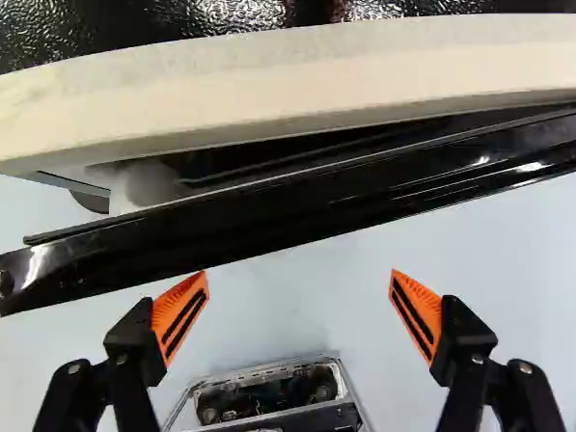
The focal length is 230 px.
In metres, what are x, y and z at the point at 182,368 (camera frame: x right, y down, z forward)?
(-0.397, 0.580, 0.850)

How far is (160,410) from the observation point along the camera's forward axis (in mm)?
833

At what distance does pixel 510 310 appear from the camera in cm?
89.8

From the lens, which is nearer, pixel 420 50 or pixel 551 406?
pixel 551 406

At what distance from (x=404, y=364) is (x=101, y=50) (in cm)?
116.1

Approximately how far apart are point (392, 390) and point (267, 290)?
634 millimetres

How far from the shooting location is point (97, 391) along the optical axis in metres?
0.103

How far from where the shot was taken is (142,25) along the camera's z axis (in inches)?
5.51

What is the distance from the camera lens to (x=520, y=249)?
3.033 feet

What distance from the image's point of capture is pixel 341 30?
13.7cm

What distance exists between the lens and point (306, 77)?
132mm

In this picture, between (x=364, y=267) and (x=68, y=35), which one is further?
(x=364, y=267)

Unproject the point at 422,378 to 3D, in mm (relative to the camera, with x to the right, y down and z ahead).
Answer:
(538, 654, 866)

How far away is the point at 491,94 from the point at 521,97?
0.081ft

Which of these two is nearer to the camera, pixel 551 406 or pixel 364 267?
pixel 551 406

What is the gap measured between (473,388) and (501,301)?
3.902ft

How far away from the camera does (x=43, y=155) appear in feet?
0.430
